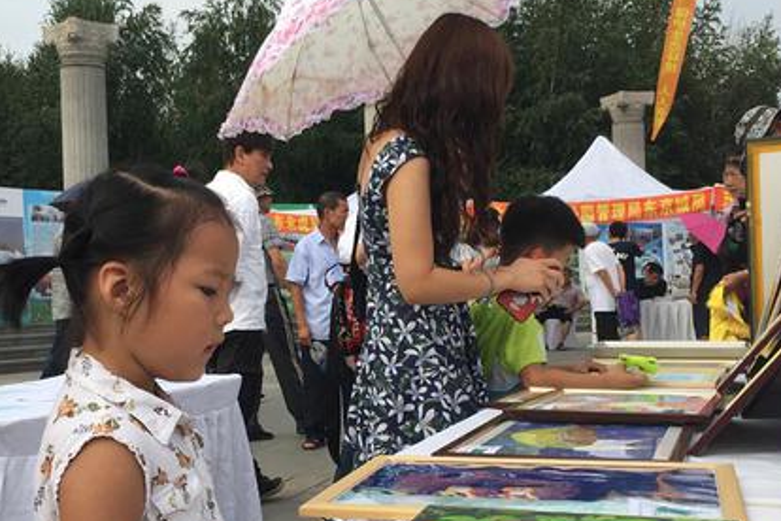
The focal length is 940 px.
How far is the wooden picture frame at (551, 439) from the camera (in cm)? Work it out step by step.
Edge pixels: (465, 436), (688, 443)
Physical size ≈ 33.9 cm
Size in the image = √((688 - 465)² + (443 - 436)²) = 223 px
Distance from the camera = focal length × physical size / size in the image = 940 × 33.9 / 223 = 142.9 cm
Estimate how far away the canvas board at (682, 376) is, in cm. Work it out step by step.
Edge pixels: (646, 373), (723, 373)
Physical size ≈ 18.5 cm
Size in the image = 723 - 646 = 77 px
Distance from the camera = focal length × physical size / size in the image = 940 × 18.5 / 77 = 225.8 cm
